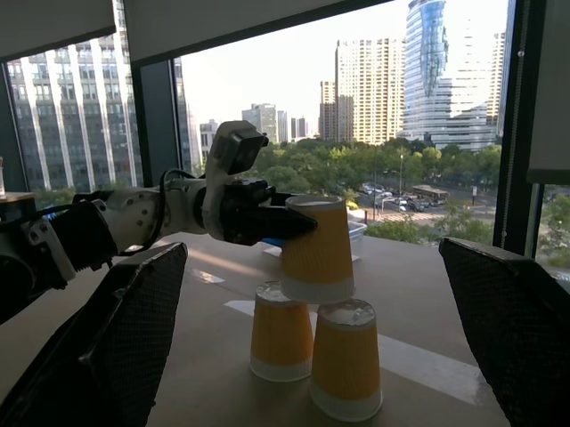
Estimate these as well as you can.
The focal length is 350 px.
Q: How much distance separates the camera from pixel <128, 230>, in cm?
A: About 34.1 cm from the camera.
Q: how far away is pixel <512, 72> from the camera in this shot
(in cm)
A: Pixel <512, 72> sits about 68.8 cm away.
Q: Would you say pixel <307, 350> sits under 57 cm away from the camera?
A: Yes
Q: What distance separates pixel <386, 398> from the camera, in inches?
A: 12.3 in, roughly.
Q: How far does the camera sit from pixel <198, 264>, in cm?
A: Close to 67.7 cm.
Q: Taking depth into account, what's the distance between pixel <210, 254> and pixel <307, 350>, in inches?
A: Somewhere around 16.6 in.
